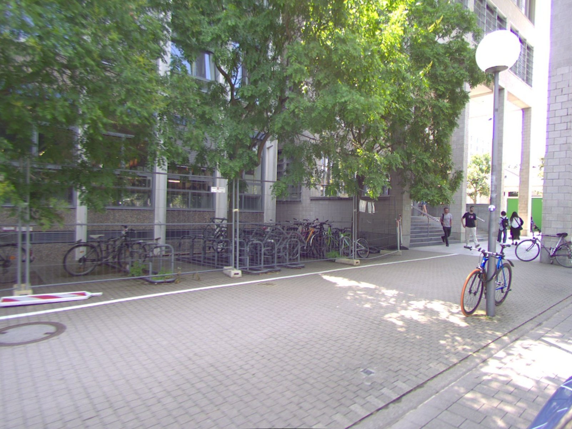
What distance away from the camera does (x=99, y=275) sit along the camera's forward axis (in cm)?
715

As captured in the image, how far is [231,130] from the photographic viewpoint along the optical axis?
7070 millimetres

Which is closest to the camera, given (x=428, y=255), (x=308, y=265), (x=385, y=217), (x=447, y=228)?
(x=308, y=265)

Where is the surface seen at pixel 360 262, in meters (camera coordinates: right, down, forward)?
(2.03, 1.25, 9.63)

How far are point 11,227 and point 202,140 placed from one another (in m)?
3.80

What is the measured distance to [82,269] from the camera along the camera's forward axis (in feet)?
25.6

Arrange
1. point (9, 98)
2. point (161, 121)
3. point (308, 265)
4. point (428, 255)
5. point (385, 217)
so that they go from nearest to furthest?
1. point (9, 98)
2. point (161, 121)
3. point (308, 265)
4. point (428, 255)
5. point (385, 217)

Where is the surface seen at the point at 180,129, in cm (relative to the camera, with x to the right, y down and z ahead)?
(-205, -159, 688)

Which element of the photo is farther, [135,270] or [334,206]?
[334,206]

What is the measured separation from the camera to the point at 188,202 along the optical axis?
592 inches

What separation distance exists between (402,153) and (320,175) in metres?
2.11

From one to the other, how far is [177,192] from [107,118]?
10009 millimetres

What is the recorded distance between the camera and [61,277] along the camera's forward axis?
6837mm

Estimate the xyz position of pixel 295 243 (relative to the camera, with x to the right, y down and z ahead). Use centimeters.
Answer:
(26, 72, 927)

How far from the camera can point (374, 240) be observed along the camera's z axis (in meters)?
15.5

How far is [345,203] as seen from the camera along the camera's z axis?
16.7 m

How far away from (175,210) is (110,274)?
7478 mm

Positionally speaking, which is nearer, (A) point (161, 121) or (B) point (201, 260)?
(A) point (161, 121)

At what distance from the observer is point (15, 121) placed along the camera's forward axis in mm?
4576

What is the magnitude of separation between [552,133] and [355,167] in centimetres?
747

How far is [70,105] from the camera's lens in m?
4.94

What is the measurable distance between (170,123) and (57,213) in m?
2.41

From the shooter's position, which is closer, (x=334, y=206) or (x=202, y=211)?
(x=202, y=211)
